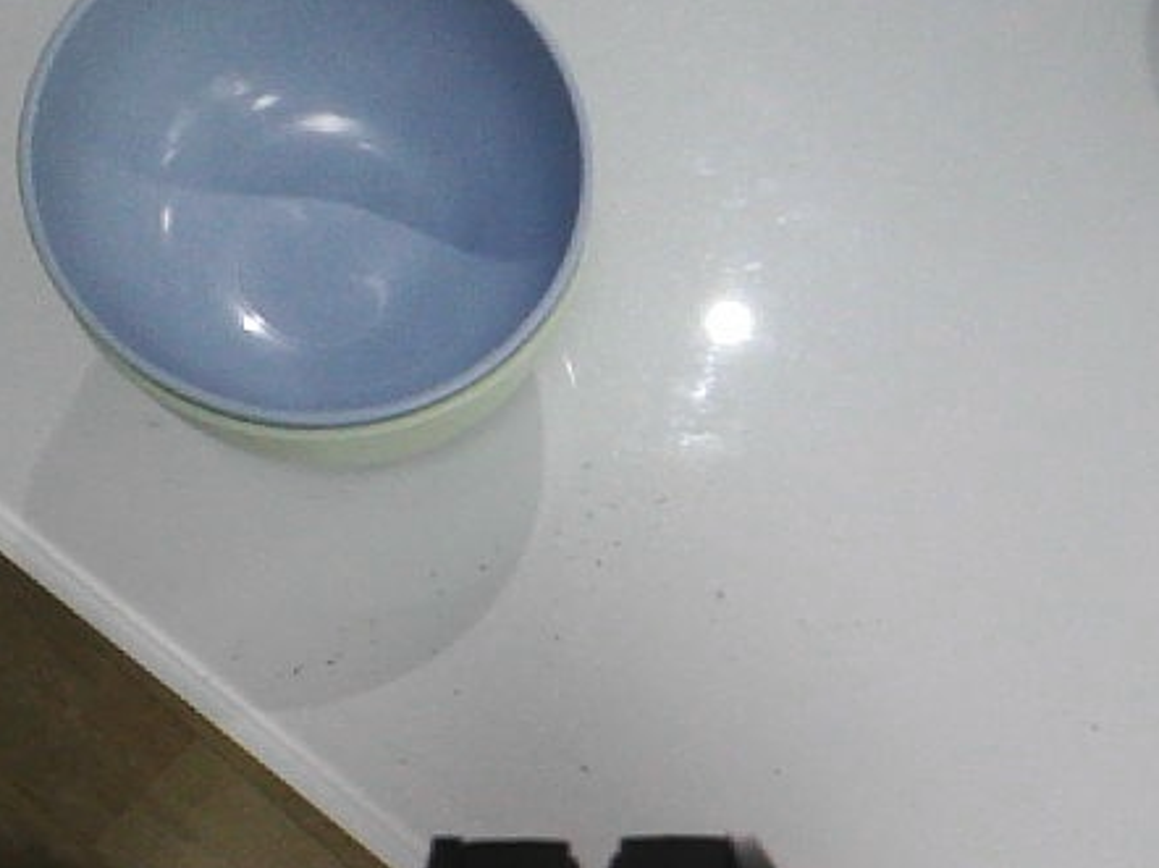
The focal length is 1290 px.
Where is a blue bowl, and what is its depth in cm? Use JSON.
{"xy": [302, 200], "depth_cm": 36.6}
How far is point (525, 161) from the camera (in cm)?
34.5
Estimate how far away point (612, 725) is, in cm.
34.1
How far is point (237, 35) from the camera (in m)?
0.342
